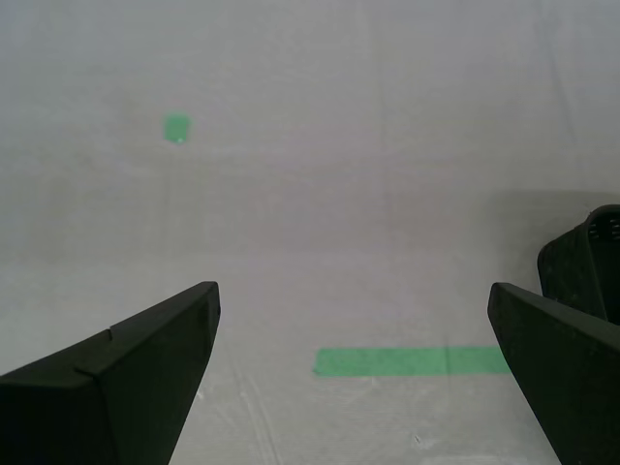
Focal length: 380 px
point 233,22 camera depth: 35 centimeters
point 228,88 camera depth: 33 centimeters
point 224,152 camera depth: 31 centimeters
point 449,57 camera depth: 36 centimeters
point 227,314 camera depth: 27 centimeters
